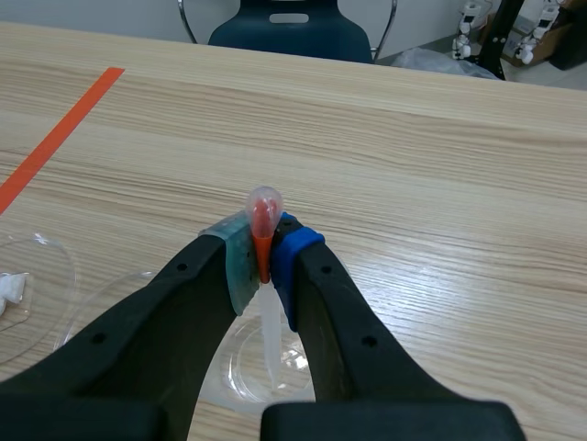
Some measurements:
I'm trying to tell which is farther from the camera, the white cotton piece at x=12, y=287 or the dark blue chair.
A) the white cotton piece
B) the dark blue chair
B
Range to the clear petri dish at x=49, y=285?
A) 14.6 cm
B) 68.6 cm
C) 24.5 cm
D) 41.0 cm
C
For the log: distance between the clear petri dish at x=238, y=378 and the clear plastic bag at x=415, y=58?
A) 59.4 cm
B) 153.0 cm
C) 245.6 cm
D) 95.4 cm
B
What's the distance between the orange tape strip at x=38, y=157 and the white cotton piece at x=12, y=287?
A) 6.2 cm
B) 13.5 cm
B
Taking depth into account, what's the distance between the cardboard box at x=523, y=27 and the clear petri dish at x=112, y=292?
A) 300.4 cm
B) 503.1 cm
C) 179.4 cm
C
